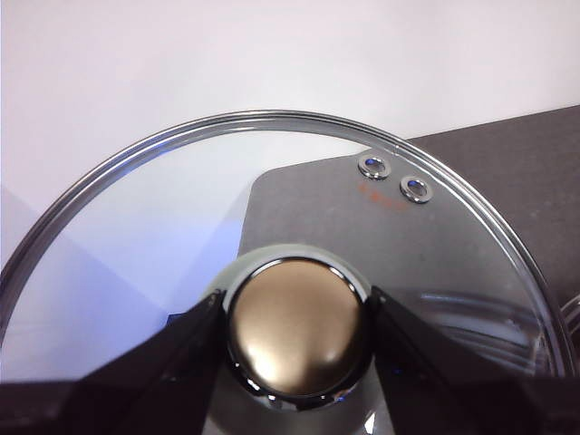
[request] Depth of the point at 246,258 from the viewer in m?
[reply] 0.132
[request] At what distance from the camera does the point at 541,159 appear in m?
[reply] 0.704
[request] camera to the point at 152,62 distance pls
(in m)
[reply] 0.747
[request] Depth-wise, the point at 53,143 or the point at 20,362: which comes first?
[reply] point at 20,362
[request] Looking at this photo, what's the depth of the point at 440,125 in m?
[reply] 0.825
